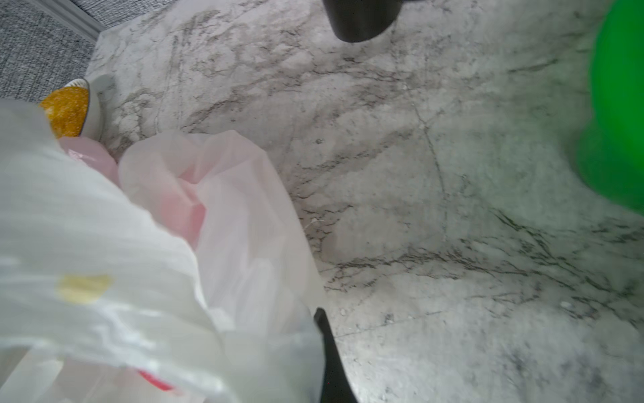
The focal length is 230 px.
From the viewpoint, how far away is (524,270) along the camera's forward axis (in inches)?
6.10

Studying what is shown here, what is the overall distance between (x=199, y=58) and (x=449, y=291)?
1.490 feet

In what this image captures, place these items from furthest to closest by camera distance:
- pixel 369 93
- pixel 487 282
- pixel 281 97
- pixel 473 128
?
pixel 281 97, pixel 369 93, pixel 473 128, pixel 487 282

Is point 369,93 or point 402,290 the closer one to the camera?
point 402,290

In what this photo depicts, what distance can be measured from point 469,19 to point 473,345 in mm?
258

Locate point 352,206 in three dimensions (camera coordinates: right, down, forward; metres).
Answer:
(0.037, 0.010, 0.214)

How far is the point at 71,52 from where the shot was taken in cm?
55.9

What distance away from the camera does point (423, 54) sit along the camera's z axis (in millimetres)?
221

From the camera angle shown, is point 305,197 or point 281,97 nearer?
point 305,197

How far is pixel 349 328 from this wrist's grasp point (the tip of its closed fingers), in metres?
0.113

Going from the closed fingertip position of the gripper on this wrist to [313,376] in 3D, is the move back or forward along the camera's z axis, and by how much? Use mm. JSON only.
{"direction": "back", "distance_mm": 33}

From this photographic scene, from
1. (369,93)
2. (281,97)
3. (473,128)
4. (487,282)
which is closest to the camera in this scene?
(487,282)

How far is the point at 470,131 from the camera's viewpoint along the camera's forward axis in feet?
0.620

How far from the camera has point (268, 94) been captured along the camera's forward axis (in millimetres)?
294

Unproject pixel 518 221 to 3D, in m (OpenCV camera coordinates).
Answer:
(0.148, 0.018, 0.162)

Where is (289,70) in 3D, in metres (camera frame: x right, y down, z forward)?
(-0.030, -0.149, 0.289)

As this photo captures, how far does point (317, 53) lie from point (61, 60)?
708mm

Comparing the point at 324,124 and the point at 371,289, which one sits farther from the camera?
the point at 324,124

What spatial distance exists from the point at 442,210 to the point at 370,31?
188 millimetres

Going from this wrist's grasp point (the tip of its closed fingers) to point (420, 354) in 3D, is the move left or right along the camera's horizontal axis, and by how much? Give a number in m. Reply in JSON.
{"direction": "right", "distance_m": 0.079}

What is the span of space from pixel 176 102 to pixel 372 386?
1.446ft

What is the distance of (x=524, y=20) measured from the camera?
7.57 inches

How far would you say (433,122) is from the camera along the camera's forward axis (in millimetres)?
203

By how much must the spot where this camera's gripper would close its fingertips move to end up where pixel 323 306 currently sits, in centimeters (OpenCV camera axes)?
(0.8, 3.8, 9.8)

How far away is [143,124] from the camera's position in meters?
0.398

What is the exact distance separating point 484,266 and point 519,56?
6.49 inches

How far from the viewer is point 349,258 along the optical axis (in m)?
0.204
